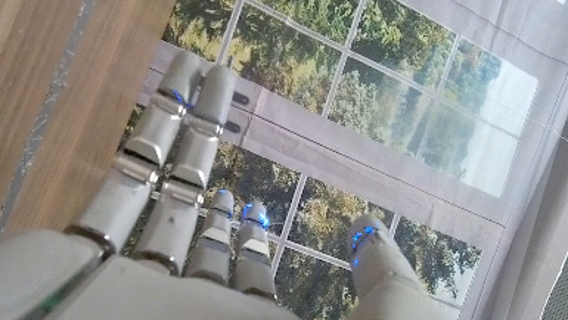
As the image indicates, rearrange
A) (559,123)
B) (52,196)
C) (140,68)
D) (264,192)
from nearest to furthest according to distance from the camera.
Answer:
1. (52,196)
2. (140,68)
3. (264,192)
4. (559,123)

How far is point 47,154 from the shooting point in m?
0.272

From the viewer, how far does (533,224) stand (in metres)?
0.696

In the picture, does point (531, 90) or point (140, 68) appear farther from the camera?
point (531, 90)

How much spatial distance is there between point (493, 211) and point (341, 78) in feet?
1.279

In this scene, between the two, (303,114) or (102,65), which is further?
(303,114)

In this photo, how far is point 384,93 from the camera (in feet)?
2.047

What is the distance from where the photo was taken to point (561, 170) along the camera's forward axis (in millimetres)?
707

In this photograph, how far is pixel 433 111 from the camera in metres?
0.649

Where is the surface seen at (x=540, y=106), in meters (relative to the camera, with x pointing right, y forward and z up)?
(0.501, 0.710, 0.091)

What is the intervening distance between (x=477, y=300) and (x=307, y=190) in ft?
1.342

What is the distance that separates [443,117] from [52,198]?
636mm

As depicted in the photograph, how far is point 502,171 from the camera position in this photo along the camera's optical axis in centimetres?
68.4

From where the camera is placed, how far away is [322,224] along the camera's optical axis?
1.911 feet

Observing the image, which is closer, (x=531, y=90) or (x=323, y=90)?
(x=323, y=90)

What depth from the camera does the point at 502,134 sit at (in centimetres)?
68.6

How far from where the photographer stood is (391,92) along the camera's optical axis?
628 mm

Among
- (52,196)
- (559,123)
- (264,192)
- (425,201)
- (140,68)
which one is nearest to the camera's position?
(52,196)

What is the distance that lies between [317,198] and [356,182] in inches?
3.04

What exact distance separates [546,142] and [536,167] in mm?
50

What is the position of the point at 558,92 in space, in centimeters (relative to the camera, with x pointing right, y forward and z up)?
(53.9, 72.0, 11.8)

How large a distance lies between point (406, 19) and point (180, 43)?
0.400 metres

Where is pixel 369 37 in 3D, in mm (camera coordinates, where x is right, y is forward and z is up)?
(147, 621, 194)
